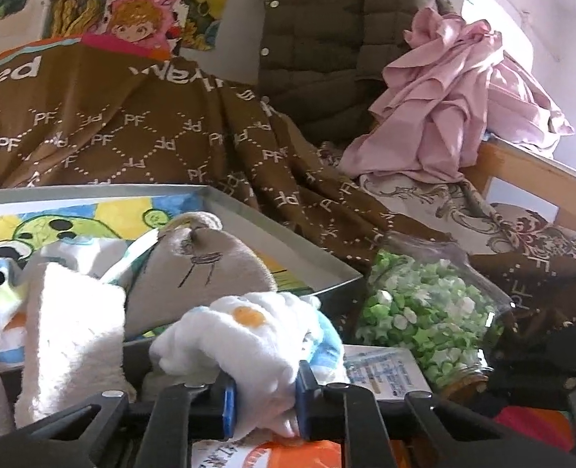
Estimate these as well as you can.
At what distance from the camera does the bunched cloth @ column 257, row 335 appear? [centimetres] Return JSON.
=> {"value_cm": 12.6}
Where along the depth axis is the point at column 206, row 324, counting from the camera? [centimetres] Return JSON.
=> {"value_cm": 12.8}
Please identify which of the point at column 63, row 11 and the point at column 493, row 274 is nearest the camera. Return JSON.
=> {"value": "point at column 493, row 274"}
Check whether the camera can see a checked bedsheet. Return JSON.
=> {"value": false}
